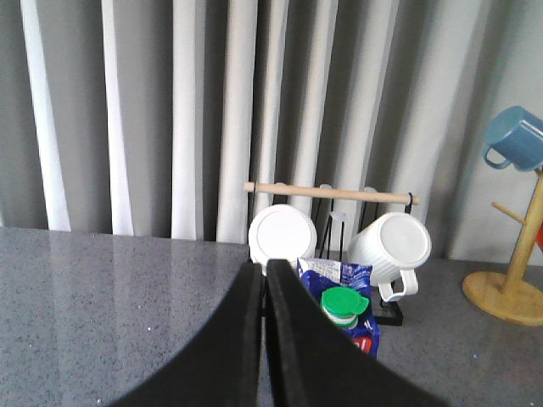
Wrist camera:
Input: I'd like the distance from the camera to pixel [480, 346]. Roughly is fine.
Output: 23 inches
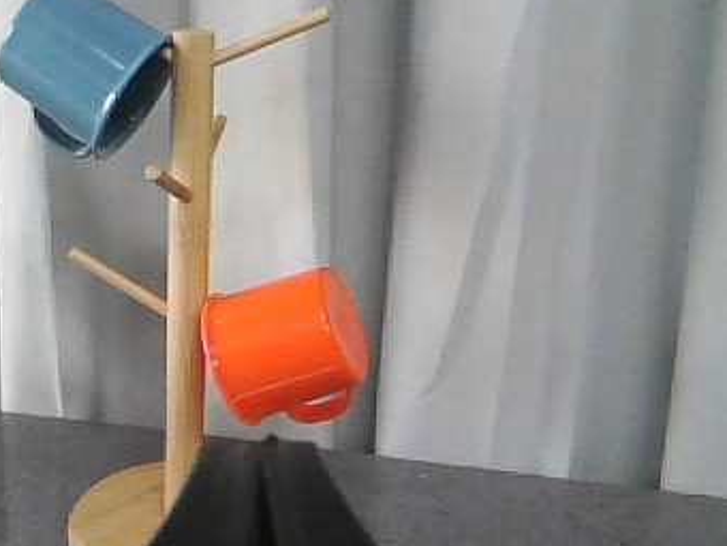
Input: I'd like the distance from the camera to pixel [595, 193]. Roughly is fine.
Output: 26 inches
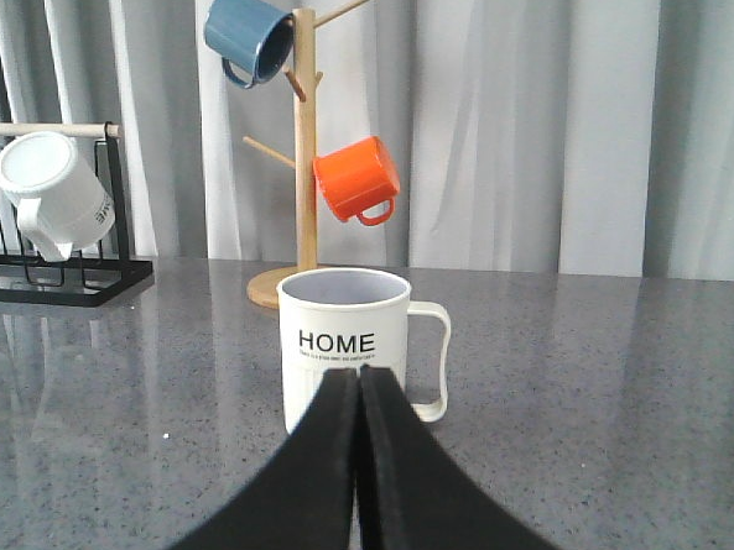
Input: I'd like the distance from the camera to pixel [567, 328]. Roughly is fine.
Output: 23 inches
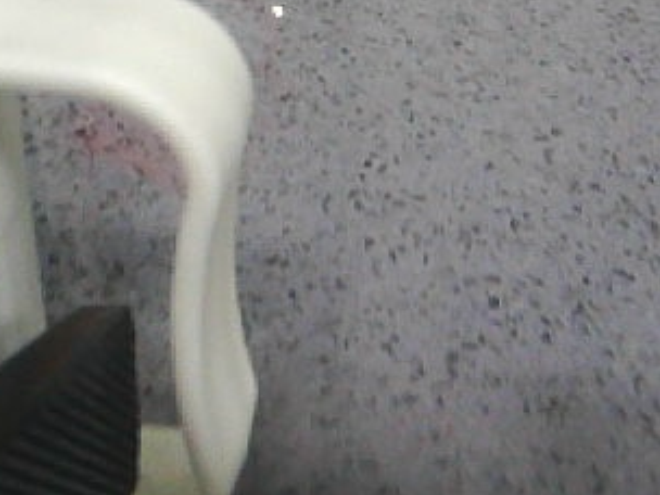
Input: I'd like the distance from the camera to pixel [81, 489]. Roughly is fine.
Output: 4 inches
